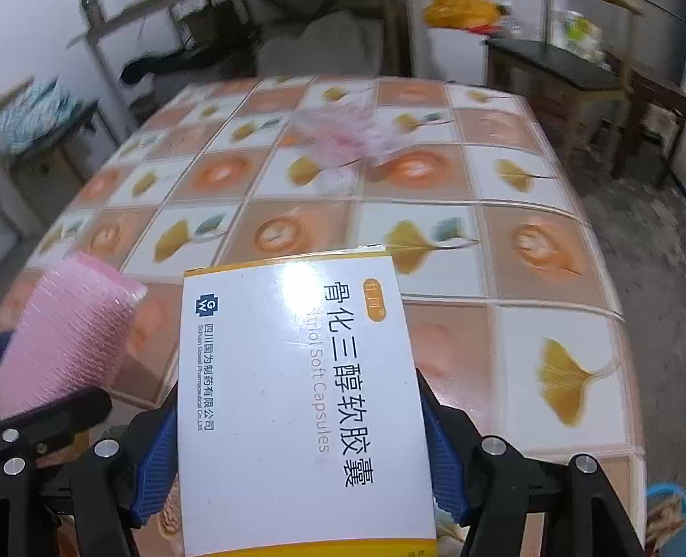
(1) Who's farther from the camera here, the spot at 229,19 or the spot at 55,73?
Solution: the spot at 229,19
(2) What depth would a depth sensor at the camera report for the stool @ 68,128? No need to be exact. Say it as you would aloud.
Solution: ninety-two centimetres
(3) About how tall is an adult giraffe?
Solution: Around 4.5 to 5.5 metres
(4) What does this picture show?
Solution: It shows a gripper holding up a white box of soft capsules with Chinese writing over a table with a leaf and coffee cup pattern.
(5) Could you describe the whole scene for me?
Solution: A gripper with black fingers and blue pads is holding a white and orange medicine box above a table. The table has a checkered cover decorated with yellow leaves and coffee cups, and something pink and bubbly-looking sits on the left. Wooden chairs or stools and a grey floor are visible in the background.
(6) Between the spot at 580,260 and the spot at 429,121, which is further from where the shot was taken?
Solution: the spot at 429,121
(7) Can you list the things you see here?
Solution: I see a medicine box, a black and blue gripper, a pink bubble-textured item, a patterned table, some crumpled pinkish plastic and several wooden seats.
